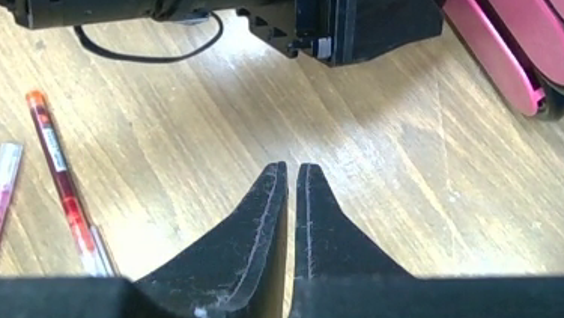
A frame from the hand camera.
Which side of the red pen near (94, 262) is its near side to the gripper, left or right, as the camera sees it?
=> right
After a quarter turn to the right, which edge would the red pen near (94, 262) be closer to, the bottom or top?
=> top
